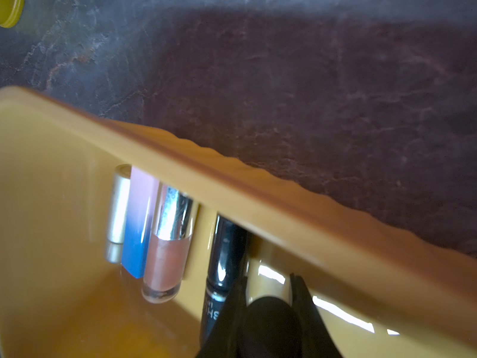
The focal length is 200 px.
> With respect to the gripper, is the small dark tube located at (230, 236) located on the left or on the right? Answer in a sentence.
Horizontally, the small dark tube located at (230, 236) is offset from the gripper to the left.
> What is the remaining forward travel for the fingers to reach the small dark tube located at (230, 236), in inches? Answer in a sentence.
The approach-axis offset between the TCP and the small dark tube located at (230, 236) is 0.4 inches.
